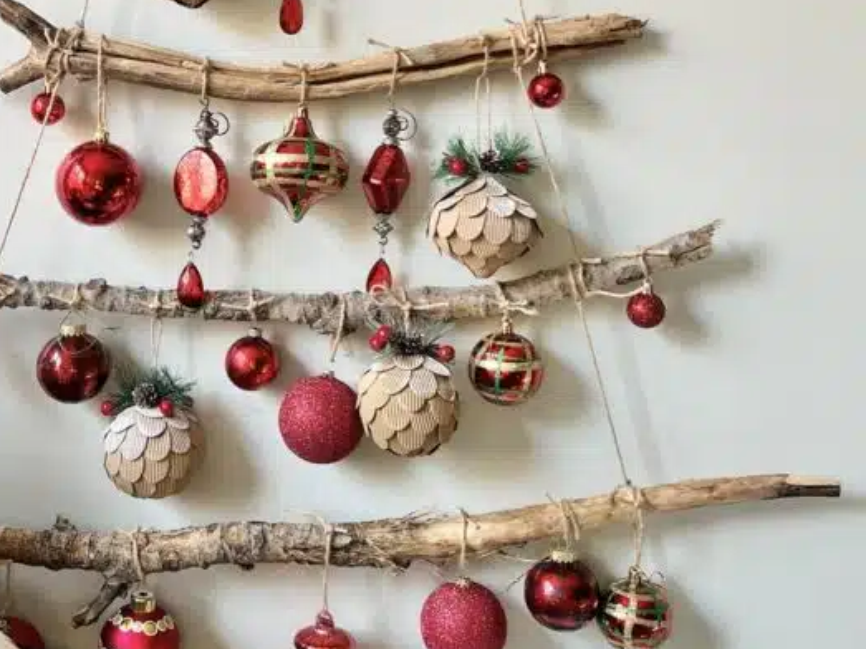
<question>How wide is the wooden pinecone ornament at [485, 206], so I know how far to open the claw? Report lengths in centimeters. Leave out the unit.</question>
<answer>7.0</answer>
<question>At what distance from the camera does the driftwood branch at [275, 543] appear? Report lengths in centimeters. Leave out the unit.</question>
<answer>116.8</answer>
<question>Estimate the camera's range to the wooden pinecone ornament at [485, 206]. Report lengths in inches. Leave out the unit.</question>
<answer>43.7</answer>
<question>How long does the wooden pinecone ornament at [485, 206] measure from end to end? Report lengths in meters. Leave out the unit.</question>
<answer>0.104</answer>
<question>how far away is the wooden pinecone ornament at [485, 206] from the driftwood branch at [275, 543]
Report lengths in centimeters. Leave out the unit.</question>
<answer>29.8</answer>
